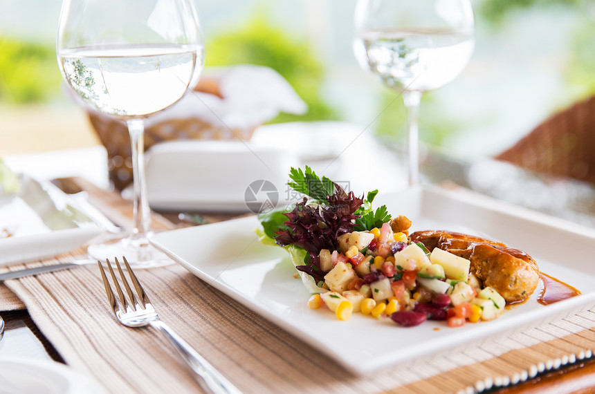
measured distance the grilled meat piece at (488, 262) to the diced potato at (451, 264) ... 3.5 centimetres
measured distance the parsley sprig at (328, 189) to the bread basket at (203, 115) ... 40.9 centimetres
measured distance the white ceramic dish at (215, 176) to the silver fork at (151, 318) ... 31.3 centimetres
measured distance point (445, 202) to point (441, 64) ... 14.4 centimetres
